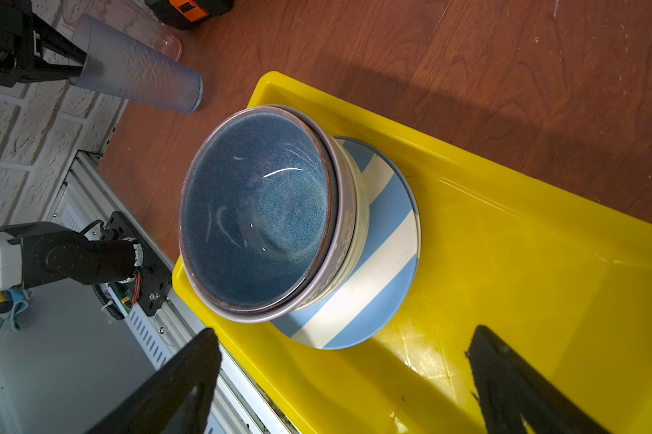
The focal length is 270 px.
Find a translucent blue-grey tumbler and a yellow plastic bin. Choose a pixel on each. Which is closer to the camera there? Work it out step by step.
Translucent blue-grey tumbler: at (125, 69), depth ≈ 36.1 cm
Yellow plastic bin: at (610, 298), depth ≈ 20.8 cm
Compare the depths: 20.8 < 36.1
Closer to the camera: yellow plastic bin
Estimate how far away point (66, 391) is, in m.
0.490
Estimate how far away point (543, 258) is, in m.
0.244
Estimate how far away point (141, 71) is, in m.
0.376
